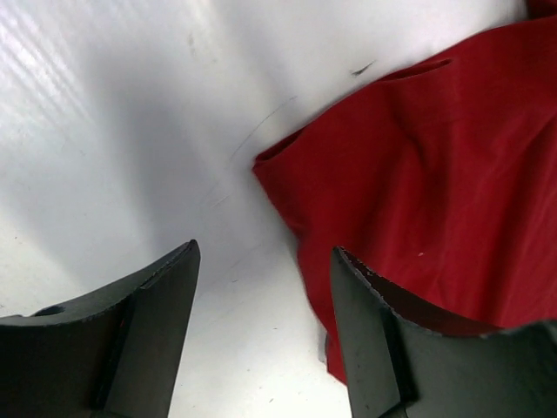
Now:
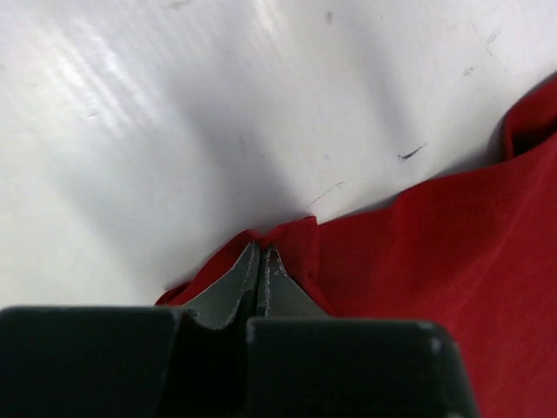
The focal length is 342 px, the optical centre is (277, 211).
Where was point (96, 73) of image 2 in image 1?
out of view
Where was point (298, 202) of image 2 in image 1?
[250, 117]
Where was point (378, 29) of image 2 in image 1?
out of view
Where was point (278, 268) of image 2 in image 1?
on the gripper
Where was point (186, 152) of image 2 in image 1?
[127, 48]
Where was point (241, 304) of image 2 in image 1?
on the gripper
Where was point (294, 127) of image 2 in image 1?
[245, 28]
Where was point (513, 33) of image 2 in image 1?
out of view
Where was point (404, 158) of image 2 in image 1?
[356, 73]
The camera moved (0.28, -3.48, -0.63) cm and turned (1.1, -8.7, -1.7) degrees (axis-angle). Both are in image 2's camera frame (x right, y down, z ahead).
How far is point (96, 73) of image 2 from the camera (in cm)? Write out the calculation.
In image 1: out of view, so can't triangulate
Depth ≈ 11.9 cm
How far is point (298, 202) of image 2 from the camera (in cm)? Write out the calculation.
In image 1: (250, 117)
Lens distortion: small
With the camera's turn undone = (250, 117) rotated by (-1.1, 8.7, 1.7) degrees = (305, 124)
Disparity in y = 124 - 202 = -78 px
Pixels from centre = 124 - 211 = -87 px
Depth = (focal length · move down - pixels from centre · move ahead) / disparity = (342 · (-3.48) - (-87) · (-0.63)) / (-78) = (-1190.16 - 54.81) / (-78) = -1244.97 / (-78) = 16.0 cm
